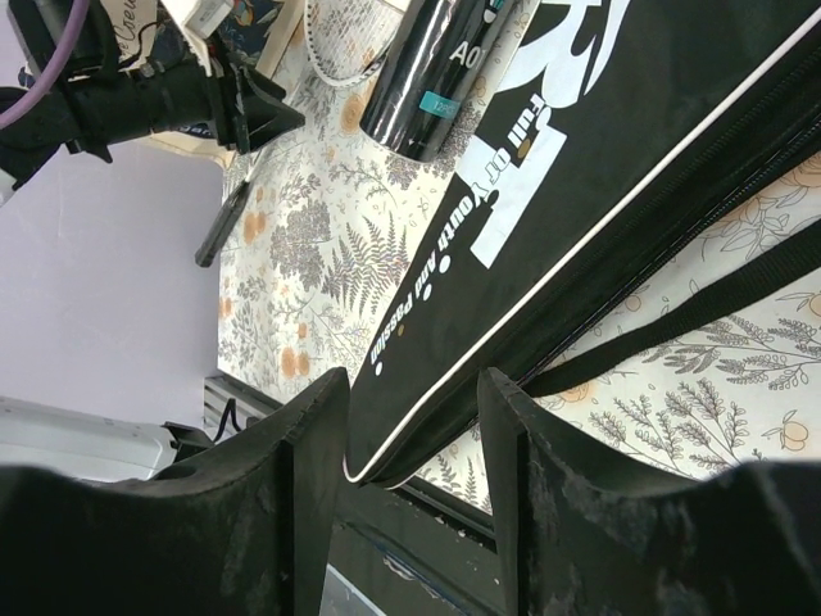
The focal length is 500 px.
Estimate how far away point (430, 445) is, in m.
0.351
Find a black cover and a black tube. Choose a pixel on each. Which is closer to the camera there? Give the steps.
Black cover: at (662, 99), depth ~ 21.1 cm
Black tube: at (445, 37), depth ~ 33.5 cm
Depths: 21.1 < 33.5
Closer to the camera: black cover
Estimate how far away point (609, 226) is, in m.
0.227
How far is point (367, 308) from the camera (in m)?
0.495
